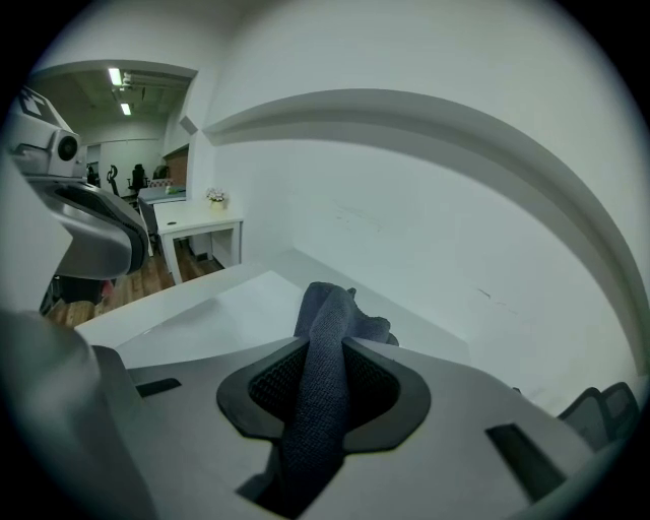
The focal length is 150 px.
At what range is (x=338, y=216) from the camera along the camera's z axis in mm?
656

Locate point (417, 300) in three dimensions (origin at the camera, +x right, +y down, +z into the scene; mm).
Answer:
(374, 159, 556)

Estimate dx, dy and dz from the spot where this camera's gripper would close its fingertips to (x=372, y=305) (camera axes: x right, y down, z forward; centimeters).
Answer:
(19.3, 12.4, 47.8)

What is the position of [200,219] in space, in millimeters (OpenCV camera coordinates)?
(-860, -283, 863)

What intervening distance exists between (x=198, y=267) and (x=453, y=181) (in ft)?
7.18

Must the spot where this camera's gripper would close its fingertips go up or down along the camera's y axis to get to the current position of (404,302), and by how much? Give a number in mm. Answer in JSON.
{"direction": "down", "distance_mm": 120}

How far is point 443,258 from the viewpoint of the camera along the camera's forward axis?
46.7cm

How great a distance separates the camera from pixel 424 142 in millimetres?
392

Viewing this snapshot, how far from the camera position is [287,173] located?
73.1 cm

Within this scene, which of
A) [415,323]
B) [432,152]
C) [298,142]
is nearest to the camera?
[432,152]

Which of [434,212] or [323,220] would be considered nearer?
[434,212]

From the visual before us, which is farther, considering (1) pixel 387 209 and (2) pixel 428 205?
(1) pixel 387 209

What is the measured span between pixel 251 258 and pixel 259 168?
668 millimetres

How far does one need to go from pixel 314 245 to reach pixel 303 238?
7.8 centimetres

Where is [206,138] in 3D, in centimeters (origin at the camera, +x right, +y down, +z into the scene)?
(-114.6, -118.1, 101.1)

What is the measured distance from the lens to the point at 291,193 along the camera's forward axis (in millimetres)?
754

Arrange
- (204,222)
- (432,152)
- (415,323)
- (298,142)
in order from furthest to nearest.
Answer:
1. (204,222)
2. (298,142)
3. (415,323)
4. (432,152)

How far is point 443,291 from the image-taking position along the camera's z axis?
492 millimetres

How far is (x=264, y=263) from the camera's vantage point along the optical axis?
64.1cm

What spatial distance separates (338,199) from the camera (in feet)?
2.07

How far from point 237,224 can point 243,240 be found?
13.6 centimetres

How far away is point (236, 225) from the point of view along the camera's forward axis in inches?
41.95

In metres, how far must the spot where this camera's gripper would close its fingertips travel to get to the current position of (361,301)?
0.52

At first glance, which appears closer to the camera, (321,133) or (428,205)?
(428,205)

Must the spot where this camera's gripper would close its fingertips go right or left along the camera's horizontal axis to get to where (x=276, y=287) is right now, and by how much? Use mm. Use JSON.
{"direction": "left", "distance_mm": 171}

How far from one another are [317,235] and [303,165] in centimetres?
35.6

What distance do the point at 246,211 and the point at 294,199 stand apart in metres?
0.49
